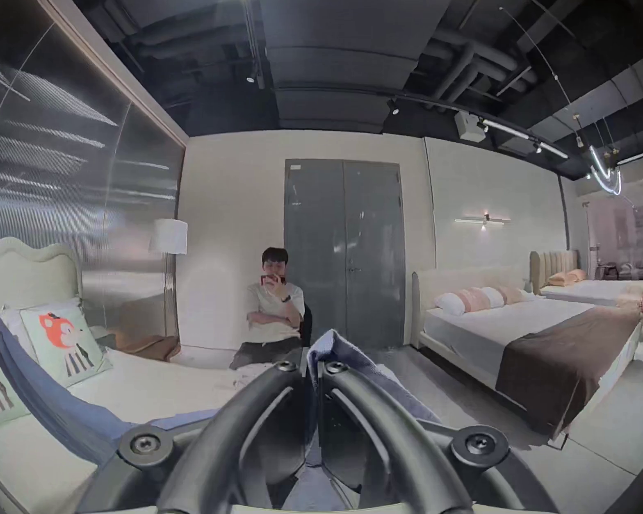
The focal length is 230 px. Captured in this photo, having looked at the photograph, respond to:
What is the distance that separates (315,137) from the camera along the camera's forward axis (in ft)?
8.875

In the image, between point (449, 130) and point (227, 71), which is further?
point (449, 130)

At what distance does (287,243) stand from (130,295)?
69.13 inches

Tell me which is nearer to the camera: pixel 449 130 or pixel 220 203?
pixel 220 203

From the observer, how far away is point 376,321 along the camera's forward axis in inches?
106.37

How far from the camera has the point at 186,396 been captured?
73.7 centimetres

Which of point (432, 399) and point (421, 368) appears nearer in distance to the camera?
point (432, 399)

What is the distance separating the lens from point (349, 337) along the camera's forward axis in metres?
2.672

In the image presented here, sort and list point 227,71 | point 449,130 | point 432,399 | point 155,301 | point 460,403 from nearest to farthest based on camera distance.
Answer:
point 460,403, point 432,399, point 155,301, point 227,71, point 449,130

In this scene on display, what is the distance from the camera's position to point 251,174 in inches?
103.79

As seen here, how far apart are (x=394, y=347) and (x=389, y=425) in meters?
2.969

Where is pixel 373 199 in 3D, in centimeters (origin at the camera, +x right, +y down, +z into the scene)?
(63.3, -70.3, 273.5)

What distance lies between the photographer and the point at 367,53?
1.437 meters

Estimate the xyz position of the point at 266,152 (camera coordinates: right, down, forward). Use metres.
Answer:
(-0.680, -1.295, 2.658)

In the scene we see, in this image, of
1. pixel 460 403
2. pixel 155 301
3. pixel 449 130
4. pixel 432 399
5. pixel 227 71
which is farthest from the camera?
pixel 449 130

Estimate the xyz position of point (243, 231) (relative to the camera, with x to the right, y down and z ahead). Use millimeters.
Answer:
(-903, -290, 2602)

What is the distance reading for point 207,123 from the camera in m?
2.625

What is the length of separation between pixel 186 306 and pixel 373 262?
7.661 ft

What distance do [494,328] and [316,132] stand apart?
2.890 m

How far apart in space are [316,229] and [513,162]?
363.7 centimetres

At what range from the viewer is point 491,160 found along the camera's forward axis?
286.6 centimetres

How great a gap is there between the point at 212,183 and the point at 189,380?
7.852 feet

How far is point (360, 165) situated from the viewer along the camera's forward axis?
2.736 metres
